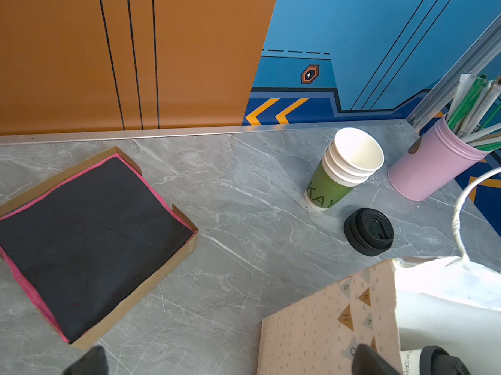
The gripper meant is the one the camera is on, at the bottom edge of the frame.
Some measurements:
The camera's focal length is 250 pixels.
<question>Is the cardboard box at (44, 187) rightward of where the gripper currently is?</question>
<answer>no</answer>
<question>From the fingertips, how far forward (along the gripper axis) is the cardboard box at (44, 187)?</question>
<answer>around 289 mm</answer>
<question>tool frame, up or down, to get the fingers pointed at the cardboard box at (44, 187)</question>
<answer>down</answer>
